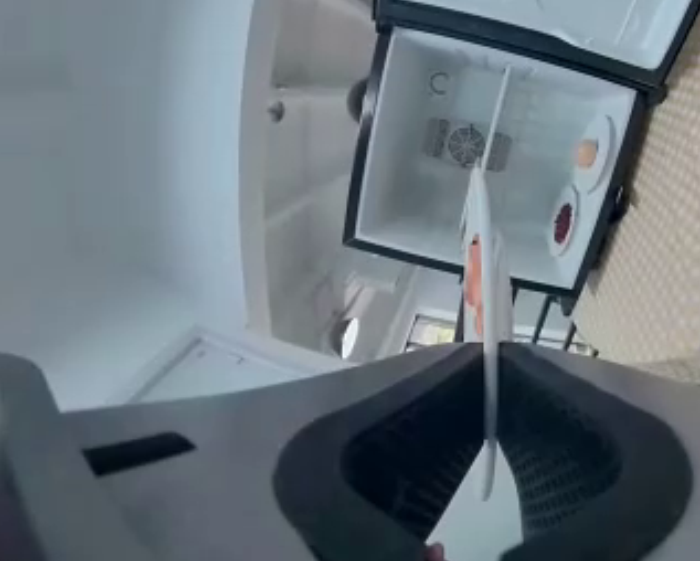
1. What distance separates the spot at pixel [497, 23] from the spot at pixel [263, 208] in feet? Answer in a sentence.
A string stretched from the spot at pixel [497, 23] to the spot at pixel [263, 208] would measure 5.6 ft.
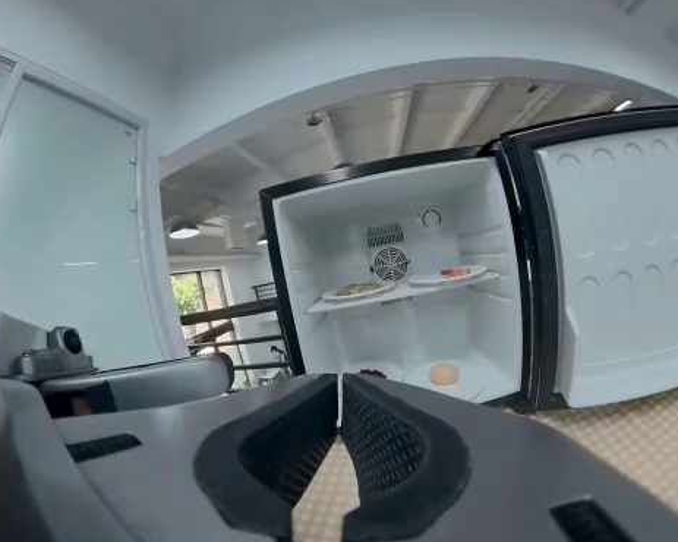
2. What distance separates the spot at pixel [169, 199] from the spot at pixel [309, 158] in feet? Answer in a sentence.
A string stretched from the spot at pixel [169, 199] to the spot at pixel [309, 158] would measure 8.7 ft.
